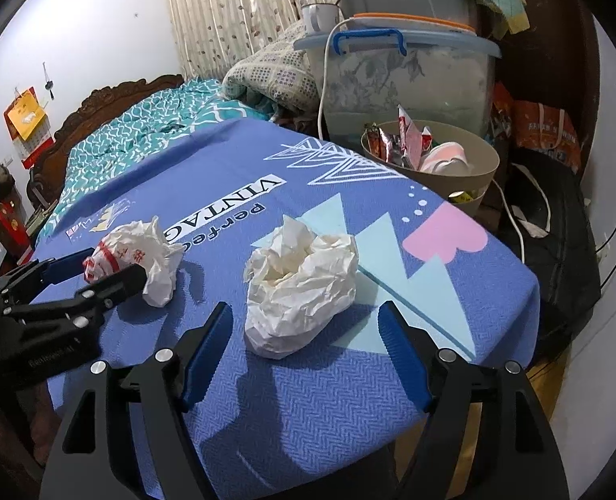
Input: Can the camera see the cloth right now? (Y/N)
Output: Y
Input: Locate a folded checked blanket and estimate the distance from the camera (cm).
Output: I can't see the folded checked blanket here.
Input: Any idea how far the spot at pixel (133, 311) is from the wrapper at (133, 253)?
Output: 5.6 centimetres
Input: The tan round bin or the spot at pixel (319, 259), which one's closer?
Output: the spot at pixel (319, 259)
